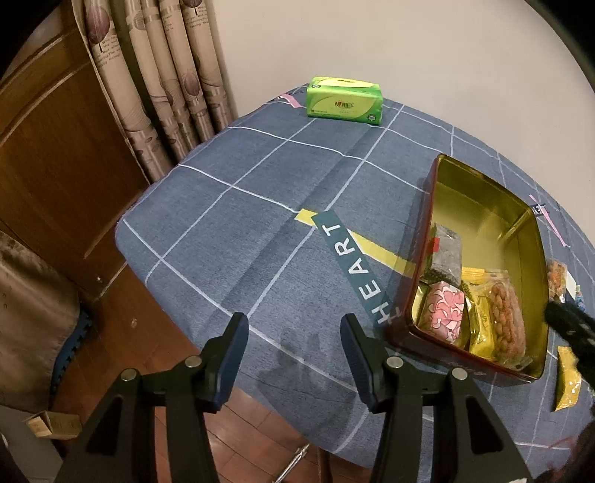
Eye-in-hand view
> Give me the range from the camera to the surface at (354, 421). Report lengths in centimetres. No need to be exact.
14
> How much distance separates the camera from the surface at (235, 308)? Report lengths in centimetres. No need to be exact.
19
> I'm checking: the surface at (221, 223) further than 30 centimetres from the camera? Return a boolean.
False
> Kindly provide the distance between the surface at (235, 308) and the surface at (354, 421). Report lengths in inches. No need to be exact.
5
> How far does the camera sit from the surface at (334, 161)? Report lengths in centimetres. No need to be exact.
29
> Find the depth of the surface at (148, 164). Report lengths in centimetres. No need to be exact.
59
